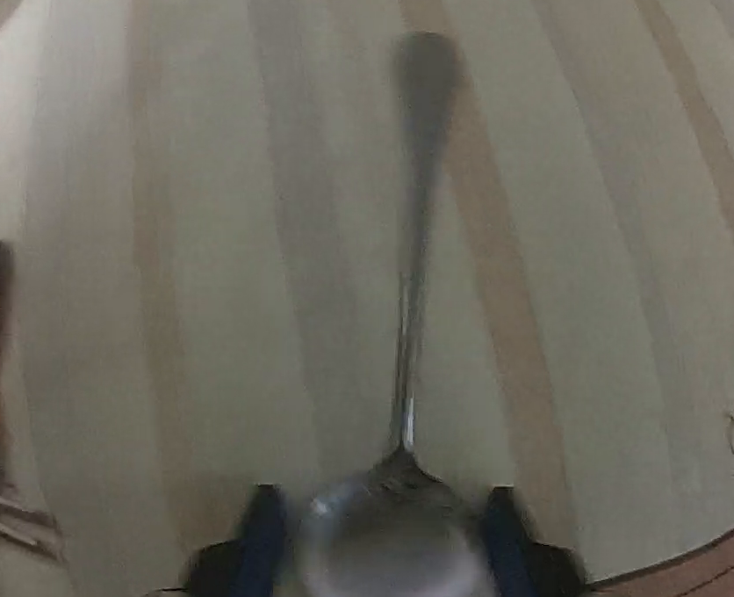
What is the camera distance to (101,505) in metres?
0.127

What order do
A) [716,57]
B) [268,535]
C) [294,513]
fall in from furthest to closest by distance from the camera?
[716,57]
[294,513]
[268,535]

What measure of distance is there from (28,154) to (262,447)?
12.3 cm

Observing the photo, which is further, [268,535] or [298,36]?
[298,36]

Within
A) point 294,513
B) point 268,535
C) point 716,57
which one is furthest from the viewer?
point 716,57

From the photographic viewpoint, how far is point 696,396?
0.421 feet

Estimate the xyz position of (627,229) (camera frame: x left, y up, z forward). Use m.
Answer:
(-0.072, 0.021, 0.139)

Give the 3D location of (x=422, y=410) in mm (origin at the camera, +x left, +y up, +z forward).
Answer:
(-14, -27, 130)

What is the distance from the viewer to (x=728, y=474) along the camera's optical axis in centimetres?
12.4

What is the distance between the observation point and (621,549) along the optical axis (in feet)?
0.396

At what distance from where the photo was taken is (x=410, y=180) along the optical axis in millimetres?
142

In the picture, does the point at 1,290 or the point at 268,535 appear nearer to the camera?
the point at 268,535

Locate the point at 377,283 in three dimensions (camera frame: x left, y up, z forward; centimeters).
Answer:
(-0.3, 0.4, 13.6)

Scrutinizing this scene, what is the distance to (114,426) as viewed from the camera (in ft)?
0.431

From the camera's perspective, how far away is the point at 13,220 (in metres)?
0.145

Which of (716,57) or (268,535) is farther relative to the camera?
(716,57)

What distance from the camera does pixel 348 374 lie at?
0.132 metres

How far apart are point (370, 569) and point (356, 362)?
50 millimetres

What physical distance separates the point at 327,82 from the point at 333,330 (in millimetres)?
72

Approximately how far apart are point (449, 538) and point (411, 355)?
0.045m

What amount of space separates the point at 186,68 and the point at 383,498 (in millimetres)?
137

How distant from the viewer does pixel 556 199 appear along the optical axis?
14.1 cm

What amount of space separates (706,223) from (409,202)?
0.295 feet
